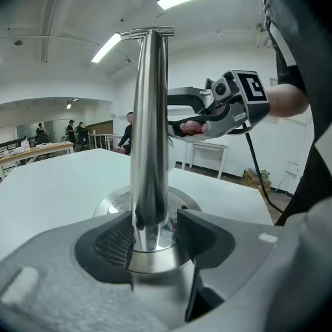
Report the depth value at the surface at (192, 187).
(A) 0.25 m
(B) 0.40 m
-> (A)
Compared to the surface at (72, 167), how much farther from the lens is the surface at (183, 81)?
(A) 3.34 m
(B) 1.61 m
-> (B)
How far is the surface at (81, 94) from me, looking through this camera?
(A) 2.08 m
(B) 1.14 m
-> (A)
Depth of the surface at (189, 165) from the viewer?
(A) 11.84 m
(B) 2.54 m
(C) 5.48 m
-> (B)
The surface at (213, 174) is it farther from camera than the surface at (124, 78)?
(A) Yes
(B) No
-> (B)
